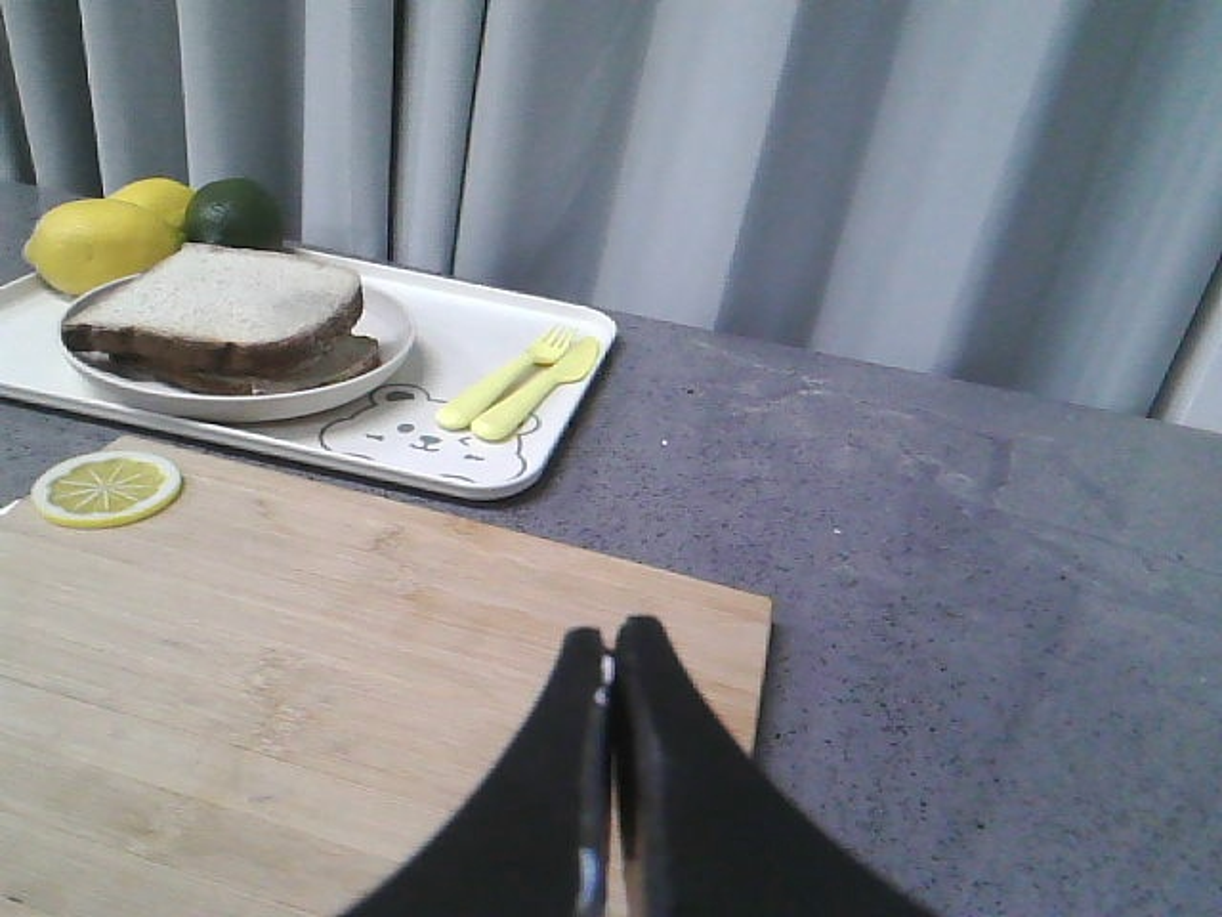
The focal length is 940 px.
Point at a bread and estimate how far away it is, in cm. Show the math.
Position in the image: (218, 310)
Edges: (93, 300), (351, 327)
Size in the image = √((351 − 93)² + (327 − 300)²) = 259 px
Actual size ≈ 14.9 cm
Depth = focal length × actual size / size in the image = 940 × 14.9 / 259 = 54.1 cm
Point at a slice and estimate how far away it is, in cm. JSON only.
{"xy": [100, 488], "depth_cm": 42.3}
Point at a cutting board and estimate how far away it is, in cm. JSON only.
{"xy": [264, 679], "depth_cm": 34.4}
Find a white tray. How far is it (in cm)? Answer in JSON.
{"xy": [384, 438], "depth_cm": 52.7}
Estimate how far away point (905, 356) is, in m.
0.739
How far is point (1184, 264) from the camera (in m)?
0.657
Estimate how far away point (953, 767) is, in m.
0.370
